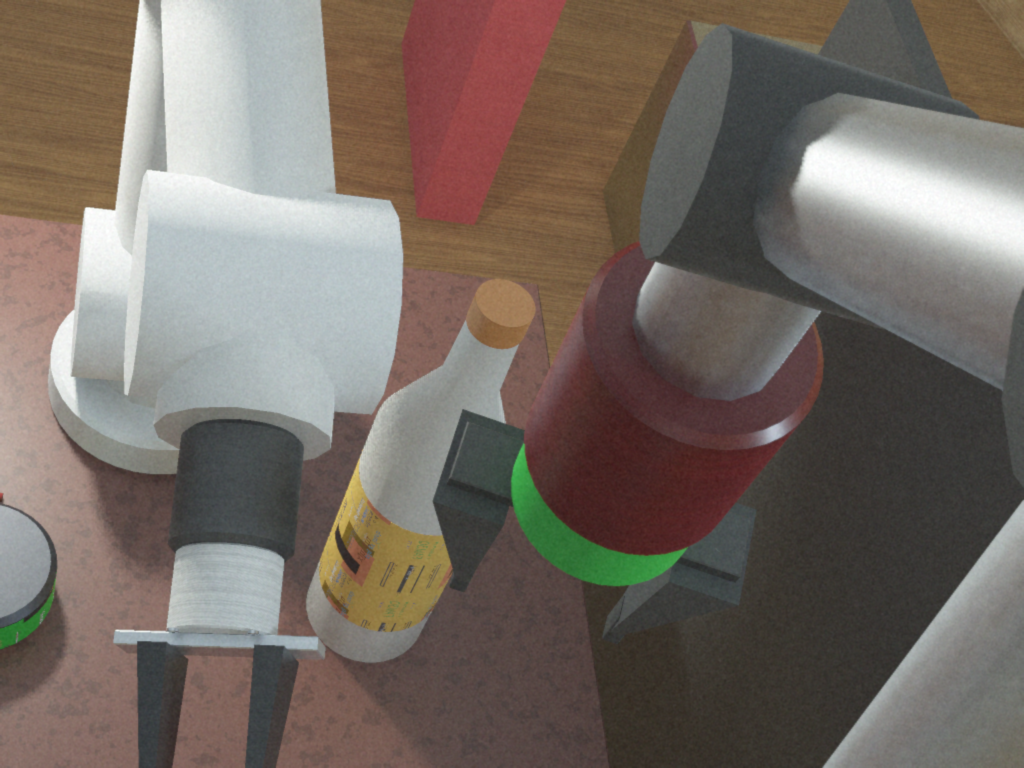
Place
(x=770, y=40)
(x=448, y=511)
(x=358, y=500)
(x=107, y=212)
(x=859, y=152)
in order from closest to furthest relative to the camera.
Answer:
(x=859, y=152), (x=770, y=40), (x=448, y=511), (x=358, y=500), (x=107, y=212)

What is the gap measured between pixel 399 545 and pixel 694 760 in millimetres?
385

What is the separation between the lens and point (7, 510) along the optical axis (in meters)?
0.850

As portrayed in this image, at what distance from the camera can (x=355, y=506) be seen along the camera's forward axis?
2.649 feet

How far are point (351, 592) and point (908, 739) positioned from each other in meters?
0.645

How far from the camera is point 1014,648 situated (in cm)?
20.6

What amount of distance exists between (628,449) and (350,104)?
6.352ft

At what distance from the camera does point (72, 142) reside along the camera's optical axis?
80.57 inches

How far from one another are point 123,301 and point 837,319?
44.5 cm

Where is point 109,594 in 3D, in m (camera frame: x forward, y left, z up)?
(0.876, 0.242, -0.126)

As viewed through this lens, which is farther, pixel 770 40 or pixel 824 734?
pixel 824 734

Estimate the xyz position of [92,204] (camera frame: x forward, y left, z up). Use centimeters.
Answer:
(198.8, 57.2, 24.5)

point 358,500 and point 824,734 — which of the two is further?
point 824,734

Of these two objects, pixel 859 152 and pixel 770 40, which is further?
pixel 770 40

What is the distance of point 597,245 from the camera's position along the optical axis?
224.5 centimetres

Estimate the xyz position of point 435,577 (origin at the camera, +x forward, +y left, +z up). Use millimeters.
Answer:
(833, 44, -110)

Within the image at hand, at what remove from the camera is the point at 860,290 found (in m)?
0.281

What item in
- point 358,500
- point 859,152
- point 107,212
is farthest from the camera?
point 107,212

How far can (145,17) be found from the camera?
2.570 feet

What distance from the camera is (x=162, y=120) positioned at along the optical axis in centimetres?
79.8

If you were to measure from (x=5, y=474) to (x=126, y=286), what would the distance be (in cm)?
15.5

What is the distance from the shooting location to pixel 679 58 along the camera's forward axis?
2074mm

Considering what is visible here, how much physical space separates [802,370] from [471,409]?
34.0cm
